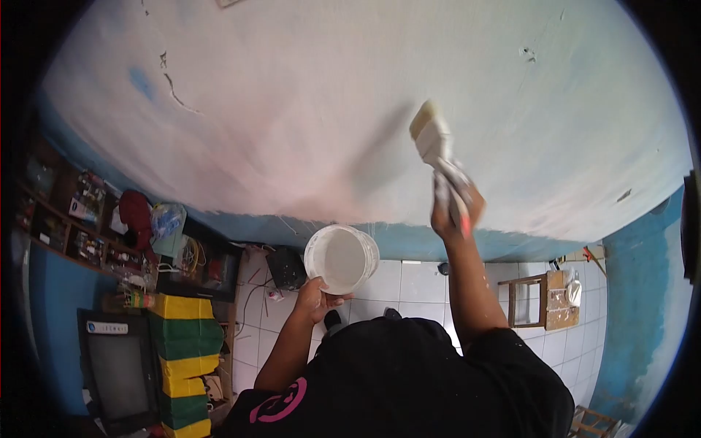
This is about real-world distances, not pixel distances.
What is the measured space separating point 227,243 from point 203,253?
26.5 cm

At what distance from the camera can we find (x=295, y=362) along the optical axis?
389mm

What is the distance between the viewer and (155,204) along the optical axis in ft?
2.400

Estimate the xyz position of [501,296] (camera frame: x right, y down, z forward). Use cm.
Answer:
(91.4, 43.0, 114.3)

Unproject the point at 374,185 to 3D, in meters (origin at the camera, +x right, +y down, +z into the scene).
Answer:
(0.049, -0.108, 0.571)

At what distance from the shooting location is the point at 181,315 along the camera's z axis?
2.483 feet

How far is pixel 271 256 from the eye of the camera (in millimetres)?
1223

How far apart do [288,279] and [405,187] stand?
34.13 inches

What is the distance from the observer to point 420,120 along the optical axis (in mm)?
288

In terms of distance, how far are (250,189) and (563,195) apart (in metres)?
0.933

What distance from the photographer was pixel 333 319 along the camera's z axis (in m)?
1.266

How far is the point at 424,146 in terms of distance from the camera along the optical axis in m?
0.301

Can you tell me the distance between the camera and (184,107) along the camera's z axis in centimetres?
28.6

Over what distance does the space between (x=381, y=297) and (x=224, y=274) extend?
1.003 metres

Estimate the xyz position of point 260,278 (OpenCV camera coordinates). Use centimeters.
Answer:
(-63.5, 33.9, 137.5)

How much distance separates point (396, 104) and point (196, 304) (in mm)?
1169

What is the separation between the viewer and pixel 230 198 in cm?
69.4
